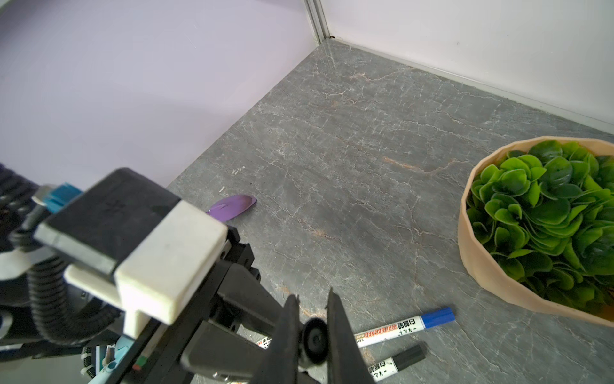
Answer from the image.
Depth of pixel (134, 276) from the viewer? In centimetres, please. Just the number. 6.6
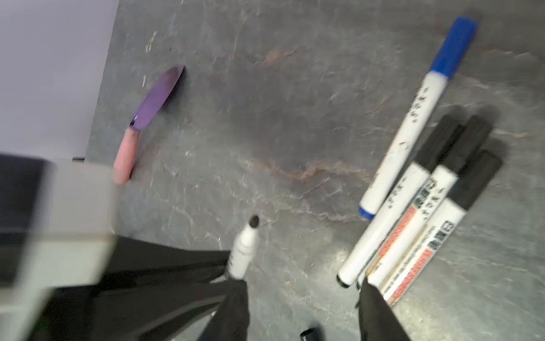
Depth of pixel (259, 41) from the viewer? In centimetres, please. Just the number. 30.1
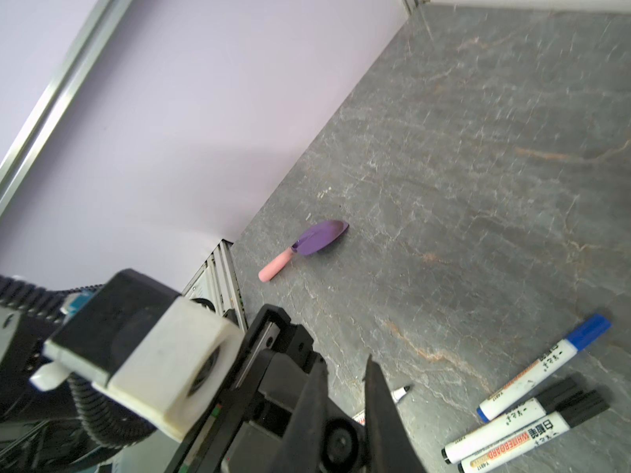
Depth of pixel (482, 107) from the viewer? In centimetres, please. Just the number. 35.9
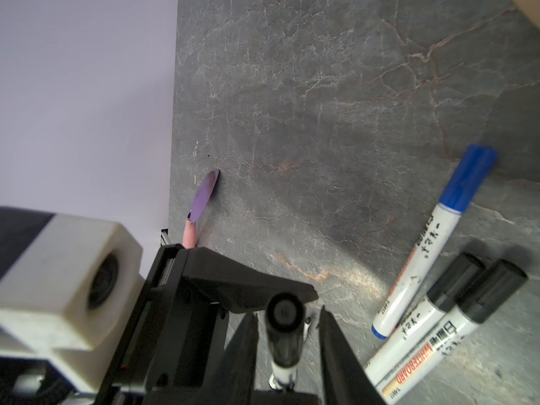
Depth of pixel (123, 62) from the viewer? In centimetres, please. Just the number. 48.5
